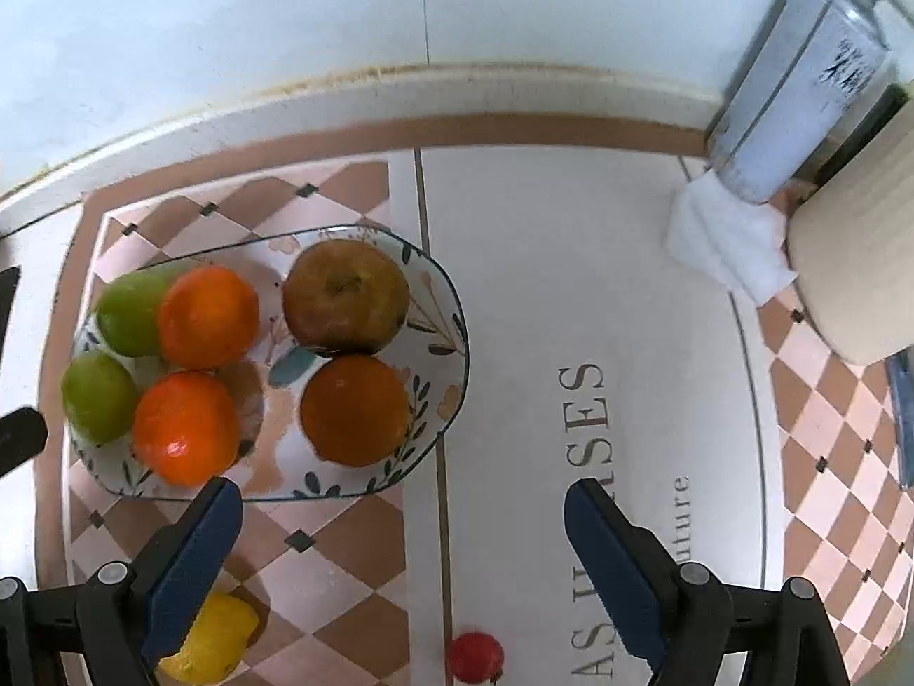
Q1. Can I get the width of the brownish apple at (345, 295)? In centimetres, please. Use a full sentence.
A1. To grasp the brownish apple at (345, 295), the gripper must open about 6.4 cm.

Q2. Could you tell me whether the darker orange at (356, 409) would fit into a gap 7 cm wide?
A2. Yep

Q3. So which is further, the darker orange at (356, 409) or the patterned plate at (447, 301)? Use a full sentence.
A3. Ranking the darker orange at (356, 409) and the patterned plate at (447, 301) by depth, the farther comes out as the patterned plate.

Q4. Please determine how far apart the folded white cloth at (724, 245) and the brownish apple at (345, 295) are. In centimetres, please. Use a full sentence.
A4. The folded white cloth at (724, 245) and the brownish apple at (345, 295) sit about 27.4 cm from each other.

